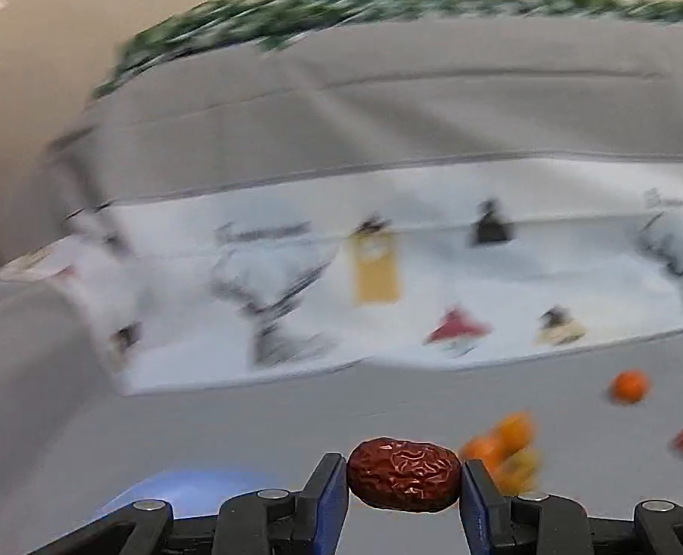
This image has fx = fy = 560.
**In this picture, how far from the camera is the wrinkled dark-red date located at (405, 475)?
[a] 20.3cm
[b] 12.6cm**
[b]

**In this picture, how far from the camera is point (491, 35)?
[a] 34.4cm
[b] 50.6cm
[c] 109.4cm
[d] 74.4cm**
[d]

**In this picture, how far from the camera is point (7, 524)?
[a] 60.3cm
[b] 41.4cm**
[b]

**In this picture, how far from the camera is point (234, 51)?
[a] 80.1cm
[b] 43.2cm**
[a]

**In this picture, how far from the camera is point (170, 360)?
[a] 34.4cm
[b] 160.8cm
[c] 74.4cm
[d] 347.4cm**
[c]

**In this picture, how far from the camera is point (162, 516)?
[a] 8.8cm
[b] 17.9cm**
[a]

